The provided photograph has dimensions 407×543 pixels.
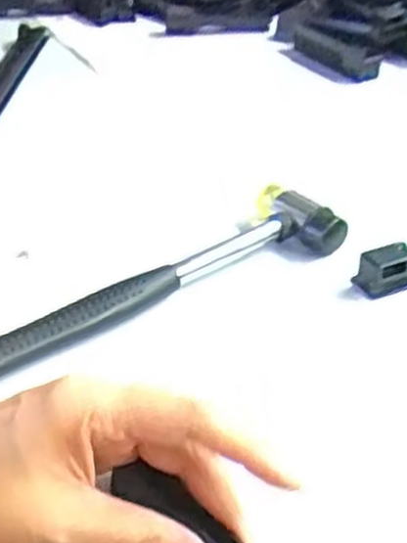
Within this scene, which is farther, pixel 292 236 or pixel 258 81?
pixel 258 81

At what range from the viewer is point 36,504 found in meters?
0.257

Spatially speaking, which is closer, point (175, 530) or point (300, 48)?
point (175, 530)

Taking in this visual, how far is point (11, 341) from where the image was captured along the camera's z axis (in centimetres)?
38.5

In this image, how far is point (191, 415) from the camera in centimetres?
26.1

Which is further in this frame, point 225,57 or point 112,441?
point 225,57

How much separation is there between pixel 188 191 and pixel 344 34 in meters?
0.202

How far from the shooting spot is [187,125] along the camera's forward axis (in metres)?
0.792

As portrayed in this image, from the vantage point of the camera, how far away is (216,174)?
804 mm

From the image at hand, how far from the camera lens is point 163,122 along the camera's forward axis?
2.606 ft

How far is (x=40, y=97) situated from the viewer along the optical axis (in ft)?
2.358

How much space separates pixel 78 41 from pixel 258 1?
0.659ft

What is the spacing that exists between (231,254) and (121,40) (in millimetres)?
449

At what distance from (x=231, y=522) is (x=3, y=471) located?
0.281ft

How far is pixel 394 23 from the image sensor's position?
2.277 feet

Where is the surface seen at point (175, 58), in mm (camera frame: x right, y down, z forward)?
(-29, -205, 798)

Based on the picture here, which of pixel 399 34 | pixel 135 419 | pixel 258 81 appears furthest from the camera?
pixel 258 81

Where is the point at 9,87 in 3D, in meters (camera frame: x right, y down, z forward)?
(-0.166, -0.155, 0.680)

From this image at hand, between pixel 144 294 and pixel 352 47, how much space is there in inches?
15.08

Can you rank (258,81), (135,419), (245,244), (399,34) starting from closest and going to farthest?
1. (135,419)
2. (245,244)
3. (399,34)
4. (258,81)

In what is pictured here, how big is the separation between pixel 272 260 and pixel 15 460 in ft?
0.794

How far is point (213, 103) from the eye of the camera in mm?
793

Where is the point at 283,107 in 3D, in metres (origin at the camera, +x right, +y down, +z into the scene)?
(0.071, -0.149, 0.759)
